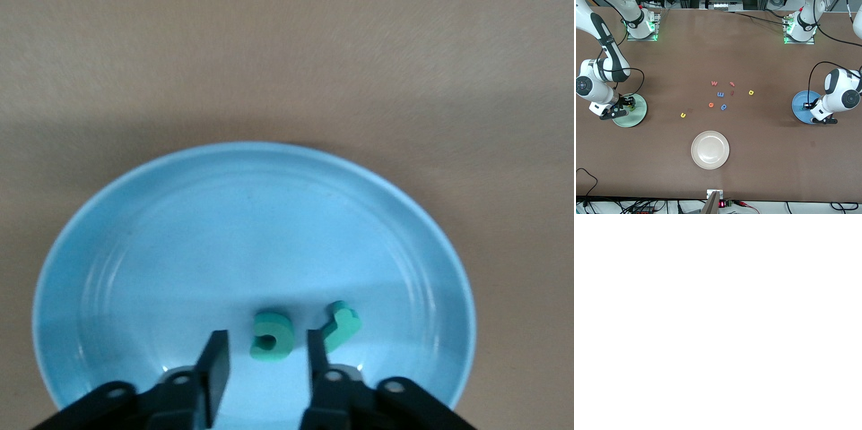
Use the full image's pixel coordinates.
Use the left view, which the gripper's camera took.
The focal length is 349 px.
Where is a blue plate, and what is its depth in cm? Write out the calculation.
Pixel: (180, 232)
Endpoints: (37, 285), (469, 285)
Span in the image = 469 − 37 = 432 px
Real span ≈ 18.0 cm
Depth = focal length × real span ÷ span in the image = 349 × 18.0 ÷ 432 = 14.5 cm
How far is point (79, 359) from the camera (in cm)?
16.8
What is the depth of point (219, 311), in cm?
17.3
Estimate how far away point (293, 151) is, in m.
0.129
